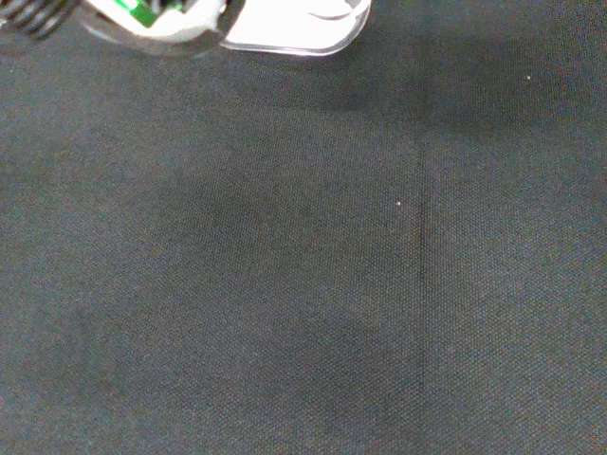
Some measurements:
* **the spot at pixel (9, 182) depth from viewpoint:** 18.4 cm
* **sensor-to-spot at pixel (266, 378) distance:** 14.9 cm
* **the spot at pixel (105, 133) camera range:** 19.0 cm
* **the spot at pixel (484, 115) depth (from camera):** 18.2 cm
